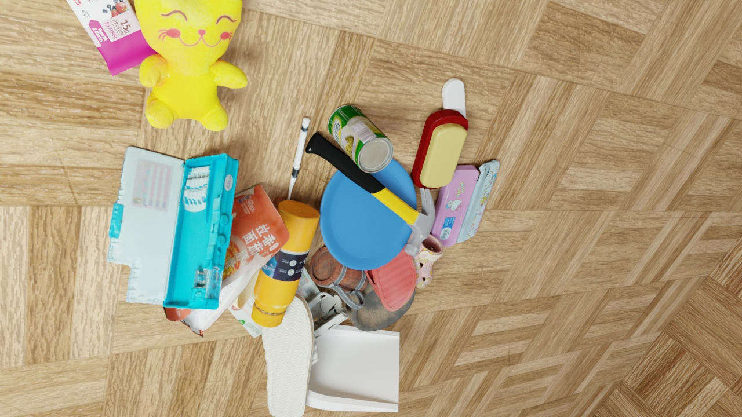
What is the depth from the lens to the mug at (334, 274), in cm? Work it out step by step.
Edges: (308, 263), (365, 300)
Real span across the view ≈ 13.8 cm
Apparent span = sqrt((365 - 308)^2 + (300 - 263)^2) = 68 px
Focal length ≈ 530 px
Distance from the camera = focal length * real span / apparent span = 530 * 13.8 / 68 = 107.6 cm
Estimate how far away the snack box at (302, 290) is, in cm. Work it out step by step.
Edges: (236, 319), (307, 271)
Real span across the view ≈ 17.6 cm
Apparent span = sqrt((307 - 236)^2 + (319 - 271)^2) = 86 px
Distance from the camera = focal length * real span / apparent span = 530 * 17.6 / 86 = 108.5 cm
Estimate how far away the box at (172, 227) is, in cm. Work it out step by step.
Edges: (178, 158), (161, 305)
Real span across the view ≈ 21.7 cm
Apparent span = sqrt((178 - 161)^2 + (305 - 158)^2) = 148 px
Distance from the camera = focal length * real span / apparent span = 530 * 21.7 / 148 = 77.7 cm
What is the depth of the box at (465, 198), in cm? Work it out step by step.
Edges: (474, 166), (445, 247)
Real span across the view ≈ 19.3 cm
Apparent span = sqrt((474 - 445)^2 + (247 - 166)^2) = 86 px
Distance from the camera = focal length * real span / apparent span = 530 * 19.3 / 86 = 118.9 cm
